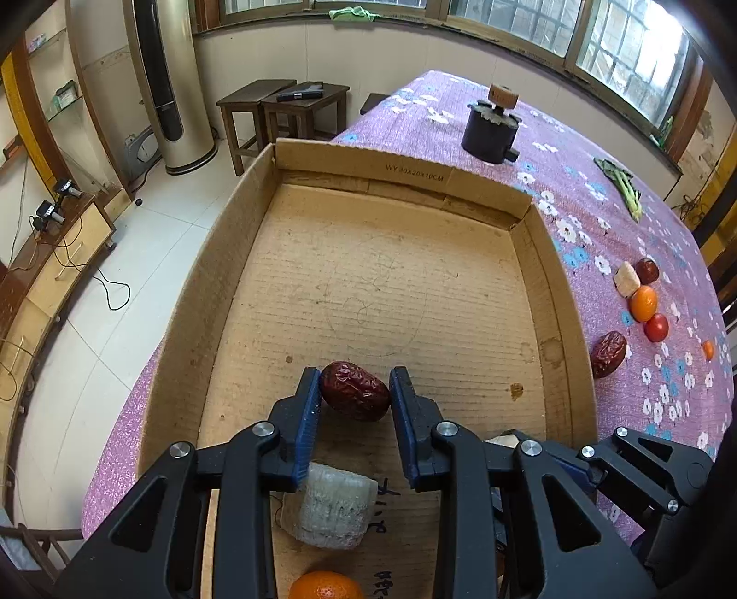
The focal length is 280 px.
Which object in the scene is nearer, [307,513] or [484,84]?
[307,513]

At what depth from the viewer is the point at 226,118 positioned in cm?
107.6

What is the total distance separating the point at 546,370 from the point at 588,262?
0.487 ft

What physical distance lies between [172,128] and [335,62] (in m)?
0.990

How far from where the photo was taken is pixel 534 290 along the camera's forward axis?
0.570 ft

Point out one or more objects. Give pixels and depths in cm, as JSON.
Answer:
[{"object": "cardboard box", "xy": [401, 171], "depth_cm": 18.4}, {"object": "wrinkled red date", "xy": [355, 390], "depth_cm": 10.7}]

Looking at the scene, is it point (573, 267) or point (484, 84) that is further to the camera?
point (484, 84)

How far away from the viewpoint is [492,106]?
0.247 metres

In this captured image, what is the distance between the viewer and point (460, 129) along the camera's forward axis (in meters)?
0.303

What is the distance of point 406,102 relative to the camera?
0.328 m

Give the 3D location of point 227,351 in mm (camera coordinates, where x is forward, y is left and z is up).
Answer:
(133, 64, -25)

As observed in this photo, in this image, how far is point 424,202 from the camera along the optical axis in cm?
20.3

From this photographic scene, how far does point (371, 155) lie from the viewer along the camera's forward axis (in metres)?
0.176

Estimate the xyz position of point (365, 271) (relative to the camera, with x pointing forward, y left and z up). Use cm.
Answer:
(16.7, -0.7, 1.8)

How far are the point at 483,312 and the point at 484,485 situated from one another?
0.418 feet

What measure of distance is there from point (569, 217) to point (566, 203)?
2.4 cm

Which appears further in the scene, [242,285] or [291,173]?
[291,173]

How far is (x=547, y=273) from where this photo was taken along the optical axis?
164 mm
